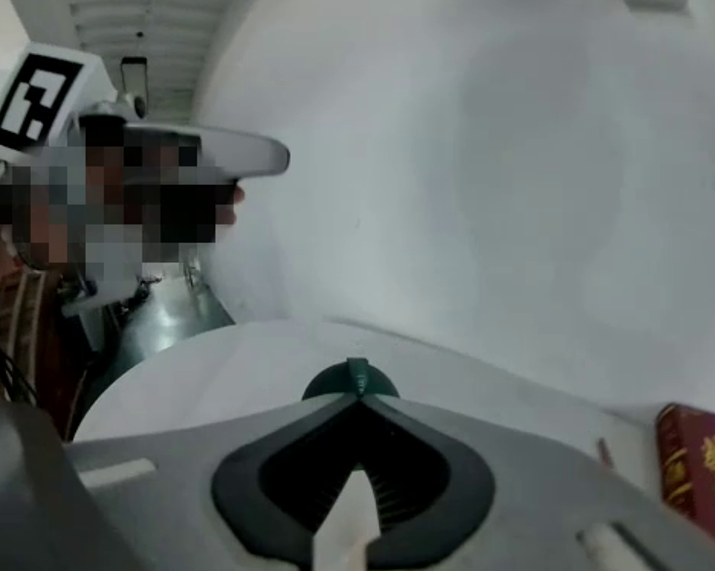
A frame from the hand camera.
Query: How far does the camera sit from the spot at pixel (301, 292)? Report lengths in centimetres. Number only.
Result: 76.6
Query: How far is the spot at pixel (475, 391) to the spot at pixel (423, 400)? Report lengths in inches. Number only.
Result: 3.1
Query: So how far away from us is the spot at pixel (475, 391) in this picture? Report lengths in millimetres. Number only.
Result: 293
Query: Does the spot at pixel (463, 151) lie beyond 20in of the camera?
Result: No.
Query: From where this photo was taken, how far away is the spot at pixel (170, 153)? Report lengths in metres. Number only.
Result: 0.091
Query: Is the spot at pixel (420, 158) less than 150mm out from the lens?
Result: No.
